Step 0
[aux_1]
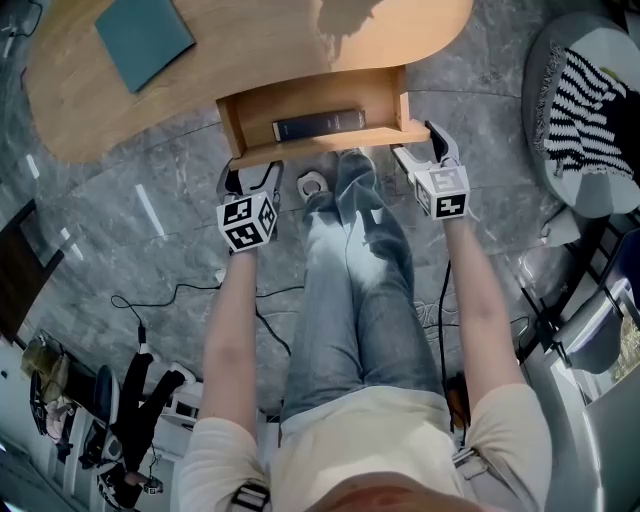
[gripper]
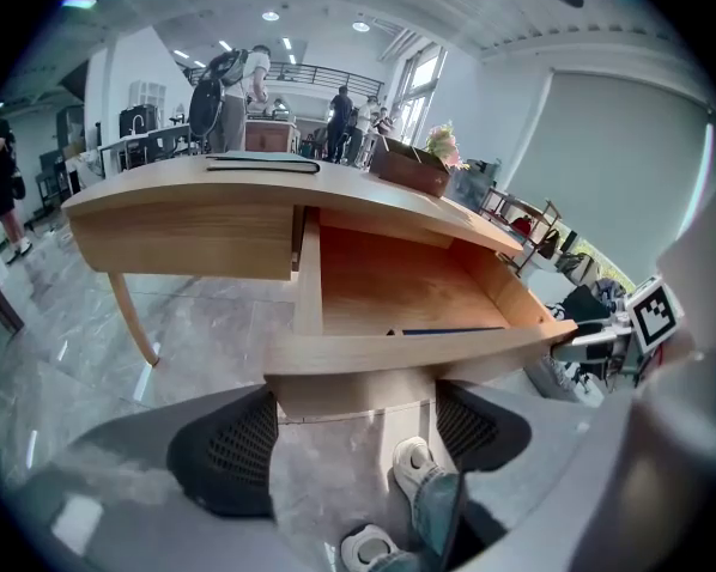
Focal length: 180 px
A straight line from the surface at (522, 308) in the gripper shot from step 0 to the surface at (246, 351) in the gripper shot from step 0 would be 0.633 m long.
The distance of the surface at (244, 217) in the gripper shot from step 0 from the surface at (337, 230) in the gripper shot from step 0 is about 0.167 m.
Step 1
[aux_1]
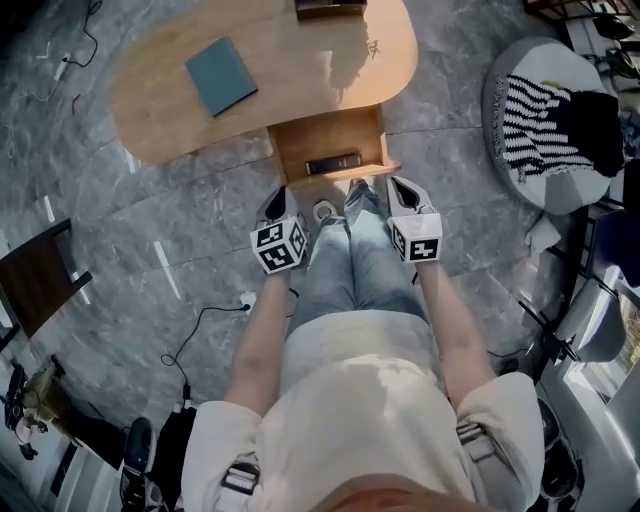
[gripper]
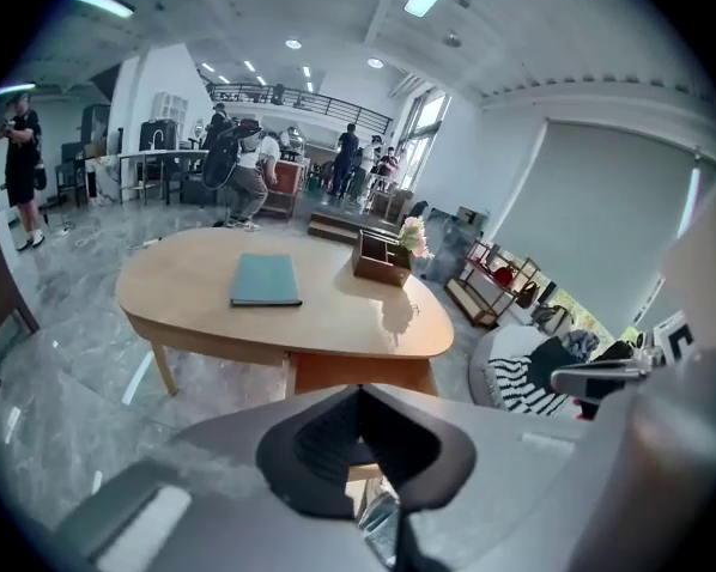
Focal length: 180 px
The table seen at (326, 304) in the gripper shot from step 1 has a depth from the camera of 0.421 m.
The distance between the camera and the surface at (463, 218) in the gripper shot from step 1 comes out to 2.036 m.
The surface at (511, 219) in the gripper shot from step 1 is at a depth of 1.610 m.
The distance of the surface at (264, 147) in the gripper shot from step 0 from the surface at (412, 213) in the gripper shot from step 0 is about 2.367 m.
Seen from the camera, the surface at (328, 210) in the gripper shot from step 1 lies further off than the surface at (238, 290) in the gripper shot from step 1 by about 2.232 m.
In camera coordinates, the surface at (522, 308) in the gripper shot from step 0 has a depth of 0.237 m.
